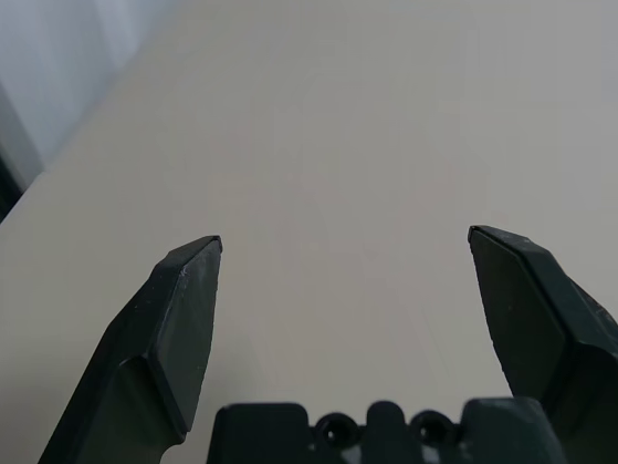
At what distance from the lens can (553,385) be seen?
0.084 meters

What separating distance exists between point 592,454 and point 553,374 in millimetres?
14

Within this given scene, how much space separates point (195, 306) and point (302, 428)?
0.050m

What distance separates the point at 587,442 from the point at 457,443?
36 mm

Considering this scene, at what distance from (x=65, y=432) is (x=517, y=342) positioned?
9.0 cm

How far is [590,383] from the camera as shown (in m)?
0.078

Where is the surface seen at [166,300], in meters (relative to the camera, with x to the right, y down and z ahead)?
(-0.029, 0.014, 0.091)

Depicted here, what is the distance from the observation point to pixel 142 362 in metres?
0.079

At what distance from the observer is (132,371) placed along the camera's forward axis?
0.079m

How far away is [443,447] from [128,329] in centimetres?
5.9

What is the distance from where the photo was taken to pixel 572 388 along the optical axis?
0.082m

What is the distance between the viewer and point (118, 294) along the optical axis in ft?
0.840

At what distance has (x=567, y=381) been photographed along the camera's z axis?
0.269ft

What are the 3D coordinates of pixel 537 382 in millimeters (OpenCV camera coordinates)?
(46, 31, 88)

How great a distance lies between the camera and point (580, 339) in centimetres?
7.8

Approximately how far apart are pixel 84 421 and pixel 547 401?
0.084 meters

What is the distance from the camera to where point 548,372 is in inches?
3.32

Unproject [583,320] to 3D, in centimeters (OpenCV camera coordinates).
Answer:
(5.2, 1.7, 8.2)
